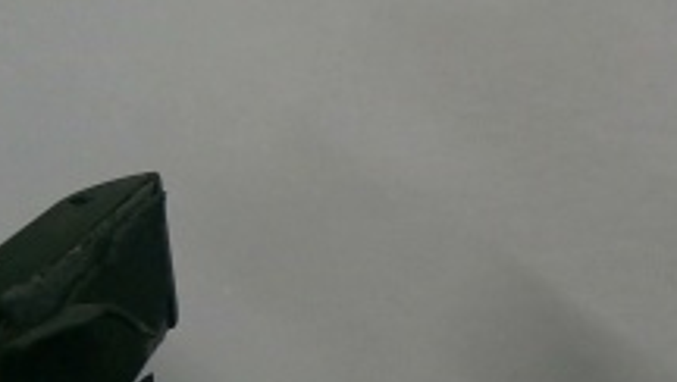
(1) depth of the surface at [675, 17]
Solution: about 169 millimeters
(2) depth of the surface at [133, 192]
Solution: about 86 millimeters
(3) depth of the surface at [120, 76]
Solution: about 193 millimeters
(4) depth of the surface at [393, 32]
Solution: about 183 millimeters
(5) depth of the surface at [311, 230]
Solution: about 165 millimeters
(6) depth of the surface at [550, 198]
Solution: about 157 millimeters
